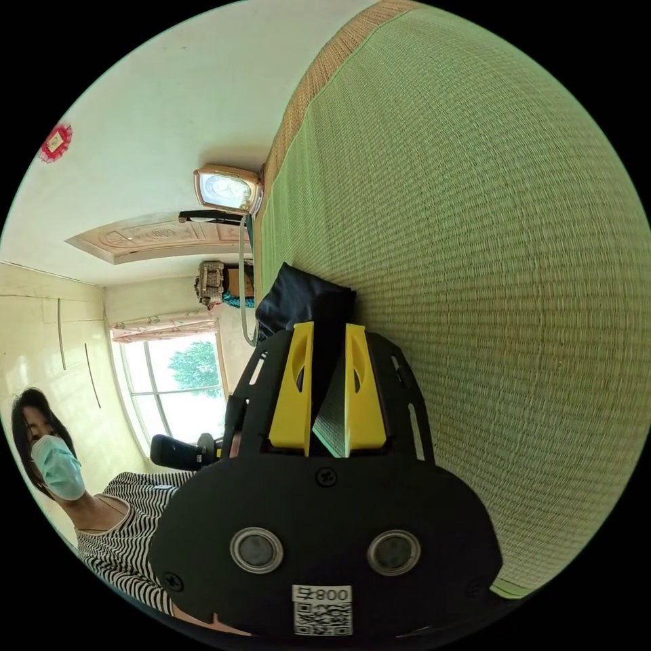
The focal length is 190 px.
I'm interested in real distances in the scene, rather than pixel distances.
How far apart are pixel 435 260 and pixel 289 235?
39.1 cm

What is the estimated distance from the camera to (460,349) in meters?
0.112

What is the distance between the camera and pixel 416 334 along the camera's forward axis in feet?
0.480

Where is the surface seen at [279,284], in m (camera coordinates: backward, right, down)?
(-0.437, -0.117, -0.109)

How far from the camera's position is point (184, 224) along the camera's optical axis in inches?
46.24

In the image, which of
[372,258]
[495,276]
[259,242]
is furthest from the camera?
[259,242]

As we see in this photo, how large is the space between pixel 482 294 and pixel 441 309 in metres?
0.033

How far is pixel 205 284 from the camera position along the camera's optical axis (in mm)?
2004

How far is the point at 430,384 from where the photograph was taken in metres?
0.135

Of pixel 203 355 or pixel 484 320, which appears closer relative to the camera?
pixel 484 320

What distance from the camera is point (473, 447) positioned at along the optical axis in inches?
3.83

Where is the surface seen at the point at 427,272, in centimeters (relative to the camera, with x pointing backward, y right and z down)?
(-13.1, 7.5, -4.4)

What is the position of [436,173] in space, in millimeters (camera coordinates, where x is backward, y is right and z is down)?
(-103, 83, -121)

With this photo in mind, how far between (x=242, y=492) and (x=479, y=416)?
0.457 feet

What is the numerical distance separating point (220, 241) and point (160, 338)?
1.968 metres

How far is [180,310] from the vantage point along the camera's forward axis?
2.502 meters

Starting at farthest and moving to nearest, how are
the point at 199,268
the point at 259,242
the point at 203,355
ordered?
the point at 203,355 → the point at 199,268 → the point at 259,242

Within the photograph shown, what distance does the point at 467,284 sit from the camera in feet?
0.340

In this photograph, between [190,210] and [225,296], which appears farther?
[225,296]

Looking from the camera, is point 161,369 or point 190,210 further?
point 161,369

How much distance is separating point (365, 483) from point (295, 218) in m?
0.449

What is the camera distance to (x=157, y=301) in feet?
7.547

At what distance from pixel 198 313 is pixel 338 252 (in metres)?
3.119
